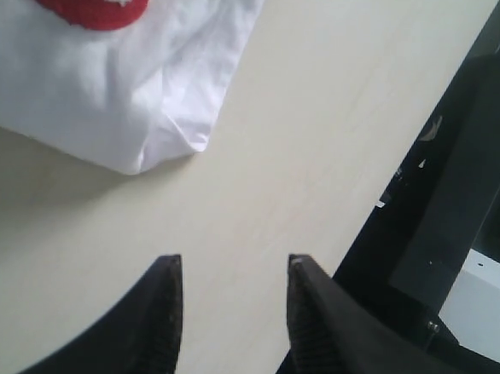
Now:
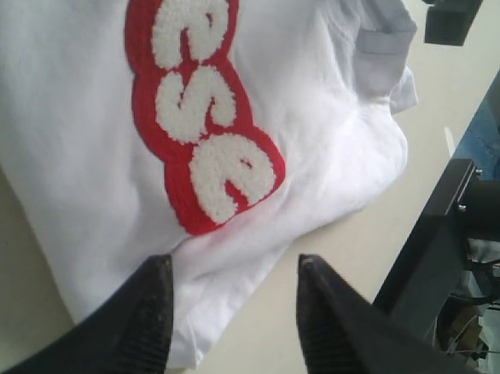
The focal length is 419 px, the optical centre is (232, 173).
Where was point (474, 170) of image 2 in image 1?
out of view
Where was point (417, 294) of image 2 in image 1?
[472, 153]
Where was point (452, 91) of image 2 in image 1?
out of view
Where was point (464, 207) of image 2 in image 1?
out of view
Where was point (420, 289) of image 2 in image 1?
[475, 147]
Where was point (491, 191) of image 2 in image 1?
out of view
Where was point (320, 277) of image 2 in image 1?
on the gripper
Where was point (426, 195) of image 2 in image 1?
[472, 32]
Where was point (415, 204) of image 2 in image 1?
[453, 47]
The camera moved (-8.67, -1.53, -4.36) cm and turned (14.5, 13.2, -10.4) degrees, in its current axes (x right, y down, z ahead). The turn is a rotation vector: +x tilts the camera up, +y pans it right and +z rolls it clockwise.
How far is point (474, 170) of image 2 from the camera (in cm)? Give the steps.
In image 1: out of view, so can't triangulate
Depth ≈ 49.6 cm
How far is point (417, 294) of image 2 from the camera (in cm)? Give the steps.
In image 1: (472, 153)
Lens distortion: small
Corrected for the turn = (472, 153) rotated by (-14.5, -13.2, 10.4) degrees = (353, 290)
Shift in x = 353 - 417 = -64 px
Pixels from centre = 353 - 232 = 121 px
Depth = (focal length * move right - pixels from centre * move ahead) / shift = (419 * (-8.67) - 121 * (-4.36)) / (-64) = (-3632.73 - (-527.56)) / (-64) = -3105.17 / (-64) = 48.5 cm
